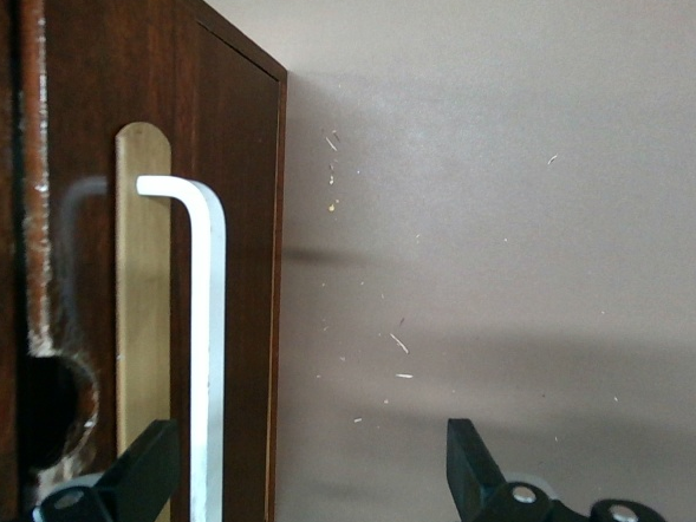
depth from camera for the white bar handle near <208, 350>
Round it. -> It's about 7 inches away.
Report the depth value at the spot at <153, 19>. Round it. -> Close to 7 inches.
Estimate the camera's range to the spot at <444, 489>. Round it. -> Close to 12 inches.
The spot at <499, 229> is how far from the camera? Round it. -> Roughly 11 inches from the viewpoint.
I'd like the distance from the camera to the spot at <423, 354>. Round it. -> It's 12 inches away.
Compute the depth of the spot at <436, 165> in camera coordinates. Round it. -> About 12 inches from the camera.
What's the range from the camera to the spot at <365, 292>? Round it. -> The spot at <365, 292> sits about 12 inches away.
Let me check the distance from the spot at <444, 489> to the spot at <436, 165>. Round it. -> I get 8 inches.
